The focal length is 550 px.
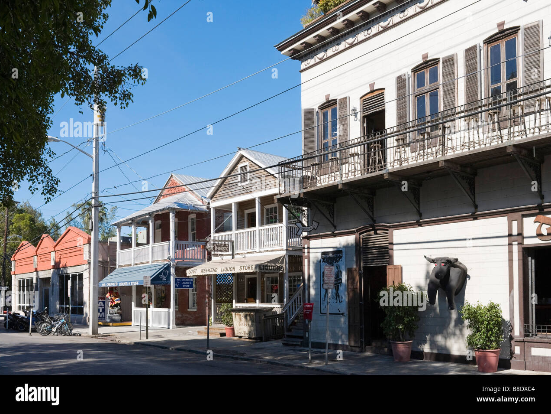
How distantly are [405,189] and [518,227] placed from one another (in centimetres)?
328

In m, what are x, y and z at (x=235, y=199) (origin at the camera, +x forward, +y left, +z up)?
(27.06, 1.97, 0.36)

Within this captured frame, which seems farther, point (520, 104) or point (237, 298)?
point (237, 298)

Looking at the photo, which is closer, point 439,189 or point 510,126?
point 510,126

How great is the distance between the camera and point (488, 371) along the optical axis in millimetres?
12713

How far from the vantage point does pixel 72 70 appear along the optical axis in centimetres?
1576

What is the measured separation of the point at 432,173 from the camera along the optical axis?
14.9m

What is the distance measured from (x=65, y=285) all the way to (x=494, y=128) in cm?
3582

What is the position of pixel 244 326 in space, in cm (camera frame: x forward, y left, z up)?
(2241, 127, -488)

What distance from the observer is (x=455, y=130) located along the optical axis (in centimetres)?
1453

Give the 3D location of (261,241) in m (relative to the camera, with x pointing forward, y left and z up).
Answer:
(25.08, 0.65, -1.58)

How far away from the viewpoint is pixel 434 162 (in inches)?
547

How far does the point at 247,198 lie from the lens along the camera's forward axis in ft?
86.2

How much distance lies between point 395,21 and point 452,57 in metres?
2.64

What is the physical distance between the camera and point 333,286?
49.9ft

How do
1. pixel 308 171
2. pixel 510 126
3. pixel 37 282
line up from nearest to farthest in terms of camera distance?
pixel 510 126 → pixel 308 171 → pixel 37 282

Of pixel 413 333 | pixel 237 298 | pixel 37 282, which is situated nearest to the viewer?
pixel 413 333

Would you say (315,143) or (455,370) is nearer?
(455,370)

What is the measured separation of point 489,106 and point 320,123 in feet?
22.2

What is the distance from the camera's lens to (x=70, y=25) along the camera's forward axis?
34.3 feet

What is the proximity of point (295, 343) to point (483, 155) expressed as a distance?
31.8 ft

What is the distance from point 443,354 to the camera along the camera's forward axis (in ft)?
47.6

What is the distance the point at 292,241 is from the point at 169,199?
11.8m
